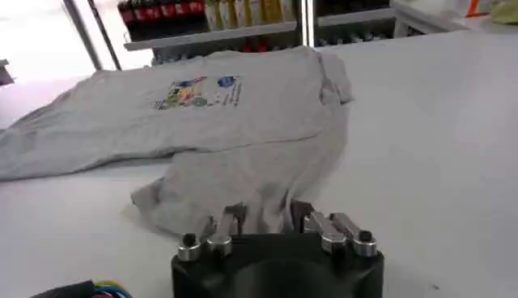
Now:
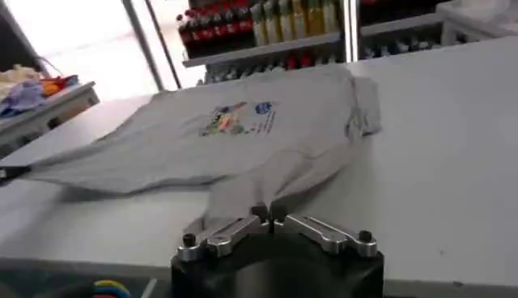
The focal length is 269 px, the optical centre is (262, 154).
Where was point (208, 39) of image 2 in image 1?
[153, 19]
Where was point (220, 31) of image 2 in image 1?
[167, 12]
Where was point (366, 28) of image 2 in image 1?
[322, 19]
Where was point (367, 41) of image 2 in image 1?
[323, 33]
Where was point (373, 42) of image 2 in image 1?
[329, 33]
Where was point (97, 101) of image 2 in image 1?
[11, 82]
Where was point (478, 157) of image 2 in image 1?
[457, 152]
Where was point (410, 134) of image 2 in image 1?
[379, 125]
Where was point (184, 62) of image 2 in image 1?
[125, 45]
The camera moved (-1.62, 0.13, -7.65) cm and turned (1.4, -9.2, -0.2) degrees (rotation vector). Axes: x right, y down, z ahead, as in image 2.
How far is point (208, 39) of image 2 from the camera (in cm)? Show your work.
Match in image 1: (153, 19)
Lens distortion: small
Corrected for the turn = (153, 19) rotated by (-1.4, 9.2, 0.2) degrees = (202, 33)
Shift in x = 202 - 208 = -6 px, too small to triangulate
Estimated depth: about 148.7 cm
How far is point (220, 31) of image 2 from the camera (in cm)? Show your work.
Match in image 1: (167, 12)
Lens distortion: small
Corrected for the turn = (167, 12) rotated by (-1.4, 9.2, 0.2) degrees = (215, 26)
Shift in x = 215 - 220 = -5 px, too small to triangulate
Estimated depth: about 144.1 cm
